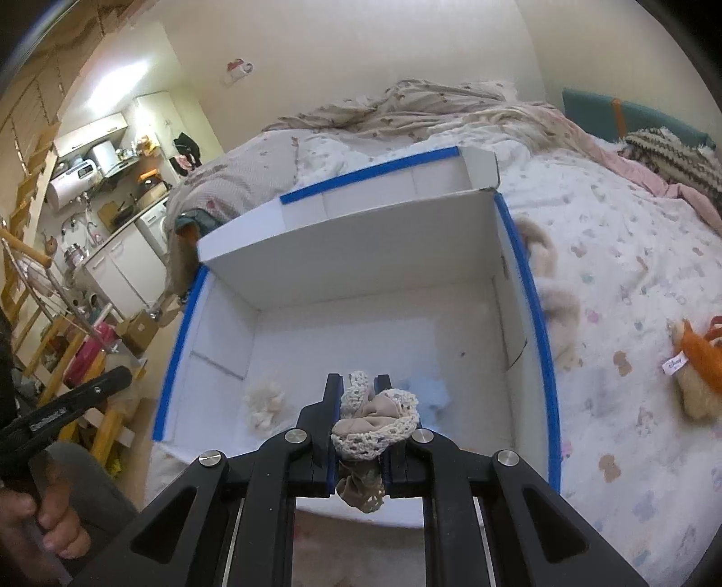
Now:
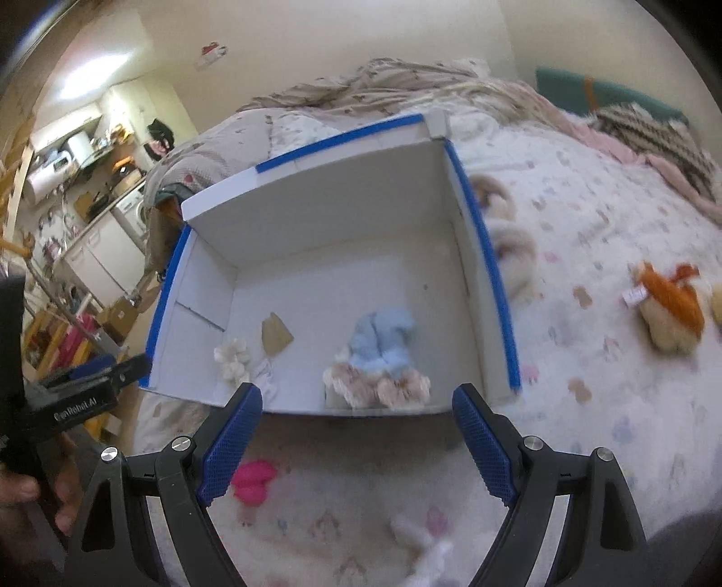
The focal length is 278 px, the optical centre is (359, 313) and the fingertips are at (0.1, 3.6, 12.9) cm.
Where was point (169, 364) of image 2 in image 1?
[184, 415]
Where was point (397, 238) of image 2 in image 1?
[433, 293]
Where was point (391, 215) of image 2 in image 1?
[429, 269]
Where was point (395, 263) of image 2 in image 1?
[430, 324]
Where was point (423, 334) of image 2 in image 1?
[457, 408]
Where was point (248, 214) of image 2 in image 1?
[273, 260]
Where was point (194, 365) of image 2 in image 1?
[211, 417]
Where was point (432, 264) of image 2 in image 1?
[469, 327]
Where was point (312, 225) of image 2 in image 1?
[343, 275]
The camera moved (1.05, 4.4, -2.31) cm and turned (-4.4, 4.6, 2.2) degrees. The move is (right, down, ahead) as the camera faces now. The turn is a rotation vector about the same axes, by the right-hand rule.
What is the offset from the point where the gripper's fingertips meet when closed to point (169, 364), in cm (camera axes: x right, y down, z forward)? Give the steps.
Match in image 1: (184, 415)
Lens distortion: too large to triangulate
Depth ≈ 25.8 cm
Right of the camera ≈ -21.4 cm
Down from the camera ≈ 5.7 cm
From the fingertips = (right, down, depth) - fingertips = (-21.4, 5.7, 25.8) - (0.1, 3.6, 12.9) = (-21.5, 2.1, 12.9) cm
Would the fingertips close on that exact spot? no
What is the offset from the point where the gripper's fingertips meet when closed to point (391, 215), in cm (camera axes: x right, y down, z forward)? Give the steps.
Match in image 1: (429, 269)
Lens distortion: too large to triangulate
Depth ≈ 30.7 cm
Right of the camera ≈ 3.7 cm
Down from the camera ≈ -11.4 cm
From the fingertips = (right, down, depth) - fingertips = (3.7, -11.4, 30.7) - (0.1, 3.6, 12.9) = (3.6, -15.0, 17.8) cm
Would the fingertips close on that exact spot? no
